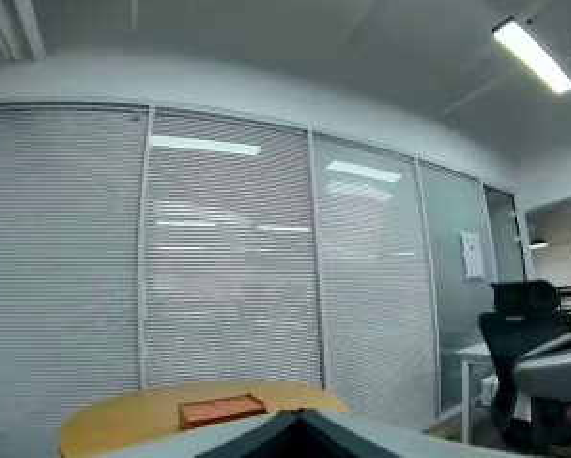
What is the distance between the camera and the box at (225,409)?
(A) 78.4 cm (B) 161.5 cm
A
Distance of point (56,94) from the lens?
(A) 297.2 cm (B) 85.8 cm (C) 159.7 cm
C
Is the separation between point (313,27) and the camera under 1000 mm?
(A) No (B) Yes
A
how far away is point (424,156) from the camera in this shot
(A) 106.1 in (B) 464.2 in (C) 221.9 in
A
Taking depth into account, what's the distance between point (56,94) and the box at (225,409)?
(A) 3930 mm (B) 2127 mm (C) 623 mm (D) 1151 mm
B
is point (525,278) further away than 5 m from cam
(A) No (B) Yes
A
